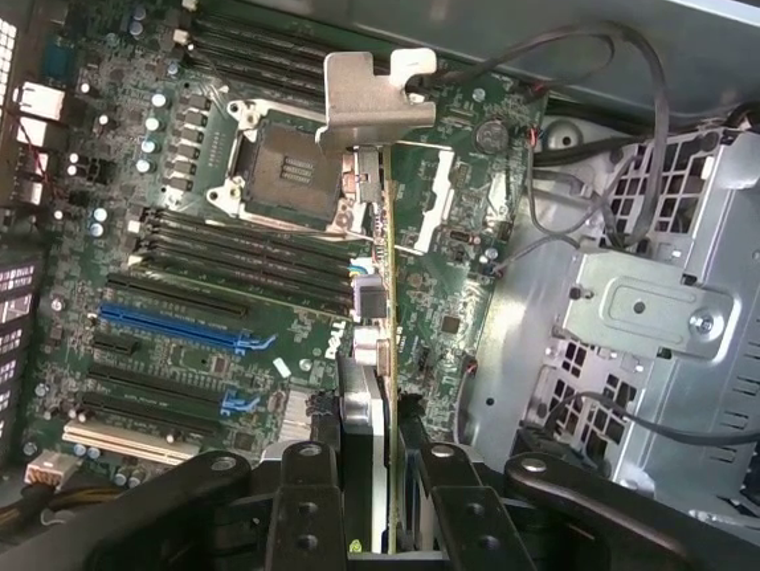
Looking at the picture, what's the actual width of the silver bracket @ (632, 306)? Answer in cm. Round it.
5 cm
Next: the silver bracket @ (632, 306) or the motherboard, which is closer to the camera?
The silver bracket
